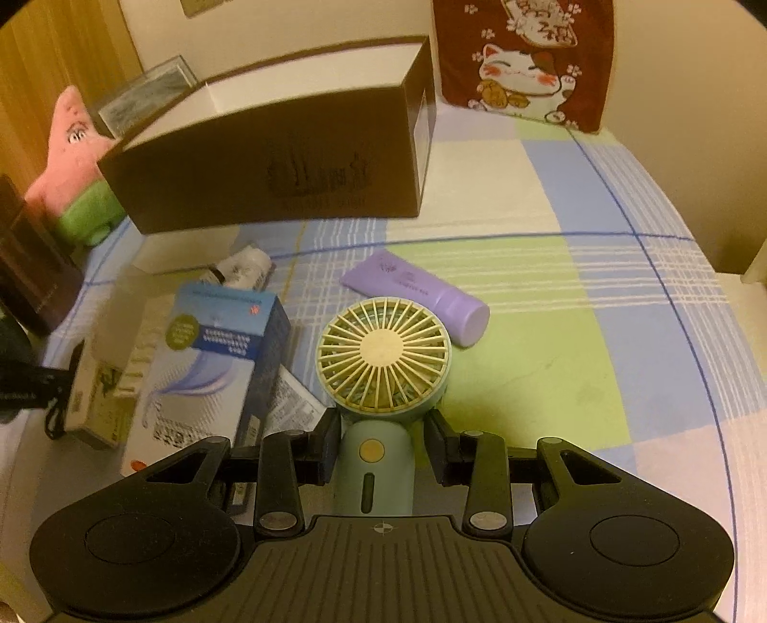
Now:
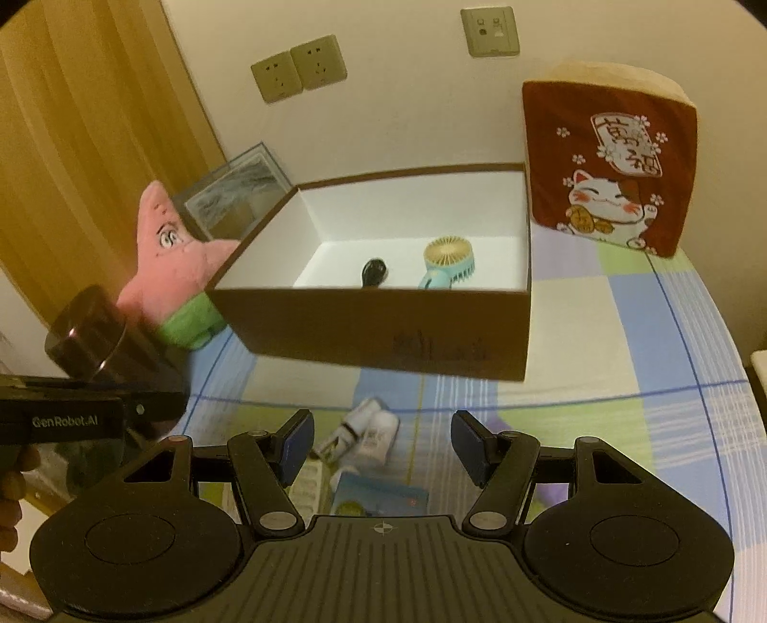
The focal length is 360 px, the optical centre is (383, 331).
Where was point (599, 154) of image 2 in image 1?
[509, 27]
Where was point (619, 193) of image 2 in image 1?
[532, 65]
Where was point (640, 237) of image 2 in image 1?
[559, 110]
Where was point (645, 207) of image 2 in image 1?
[562, 78]
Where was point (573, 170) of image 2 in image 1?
[482, 45]
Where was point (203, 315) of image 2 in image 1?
[101, 203]
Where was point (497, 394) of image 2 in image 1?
[386, 229]
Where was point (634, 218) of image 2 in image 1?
[550, 89]
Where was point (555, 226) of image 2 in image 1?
[466, 104]
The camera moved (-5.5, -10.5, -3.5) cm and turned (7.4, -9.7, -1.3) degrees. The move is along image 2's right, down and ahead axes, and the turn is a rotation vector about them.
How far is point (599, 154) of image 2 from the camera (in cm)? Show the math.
Same point in image 1: (509, 27)
Lens distortion: too large to triangulate
Depth ~ 34.2 cm
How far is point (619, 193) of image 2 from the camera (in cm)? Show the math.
Same point in image 1: (532, 65)
Lens distortion: too large to triangulate
Depth ~ 35.9 cm
